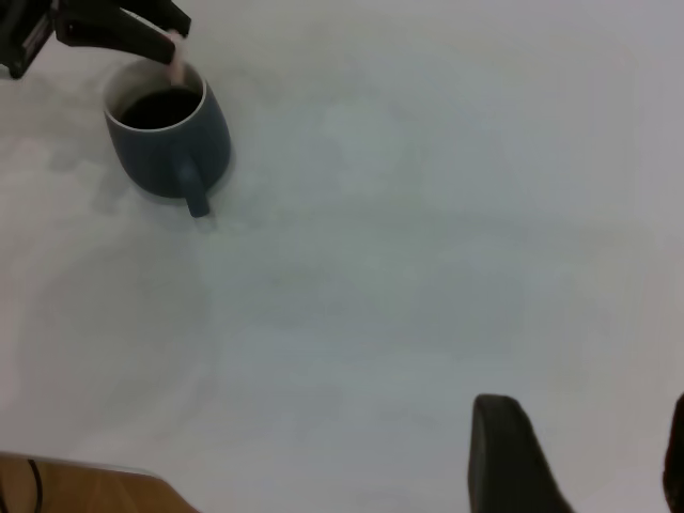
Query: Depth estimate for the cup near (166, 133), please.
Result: 19 inches
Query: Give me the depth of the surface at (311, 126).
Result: 24 inches
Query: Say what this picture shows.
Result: It shows a dark mug on a pale, mostly empty surface, with black gripper parts coming in from the edges.
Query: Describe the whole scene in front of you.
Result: A dark blue-grey mug with a handle stands on a pale, smooth surface, and a black gripper-like tool reaches in at its rim. More dark finger shapes poke in at the bottom right. A brown area shows beyond the edge of the surface at the bottom left.
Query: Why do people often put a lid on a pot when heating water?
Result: The lid keeps heat in, so the water boils sooner.
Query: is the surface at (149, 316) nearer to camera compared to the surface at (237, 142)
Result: Yep
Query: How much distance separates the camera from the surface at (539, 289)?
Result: 21 inches
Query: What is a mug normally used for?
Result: It is normally used for drinking hot drinks such as coffee or tea.
